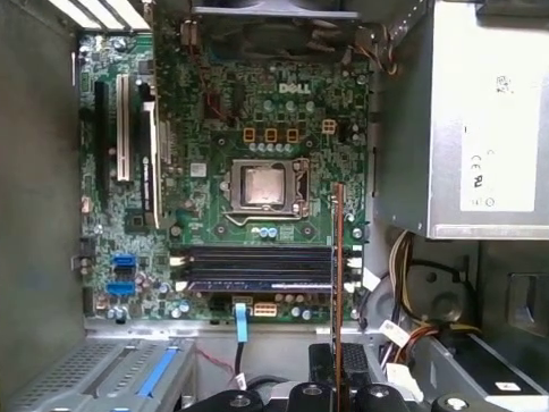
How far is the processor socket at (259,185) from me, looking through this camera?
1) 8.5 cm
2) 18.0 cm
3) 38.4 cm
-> 3)
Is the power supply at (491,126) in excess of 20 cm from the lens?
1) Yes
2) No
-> 1)
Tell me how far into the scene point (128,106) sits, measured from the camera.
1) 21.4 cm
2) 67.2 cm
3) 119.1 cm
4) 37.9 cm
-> 4)
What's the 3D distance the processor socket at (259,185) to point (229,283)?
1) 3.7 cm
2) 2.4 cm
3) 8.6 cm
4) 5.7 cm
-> 3)
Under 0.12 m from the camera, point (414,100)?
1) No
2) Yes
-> 1)
